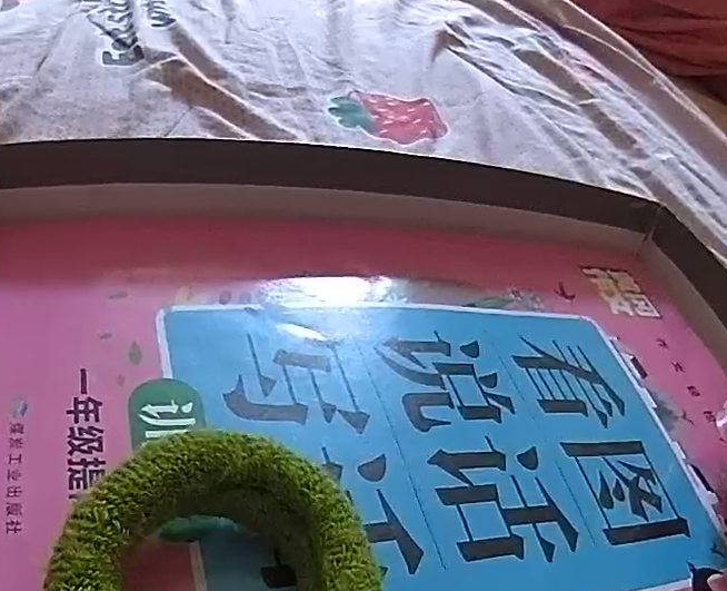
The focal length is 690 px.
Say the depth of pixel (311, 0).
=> 49.4 cm
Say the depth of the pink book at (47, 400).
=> 16.4 cm
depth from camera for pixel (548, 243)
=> 30.1 cm
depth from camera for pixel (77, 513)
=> 11.9 cm
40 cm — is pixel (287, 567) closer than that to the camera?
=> Yes
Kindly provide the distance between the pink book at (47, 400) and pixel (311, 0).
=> 42.0 cm
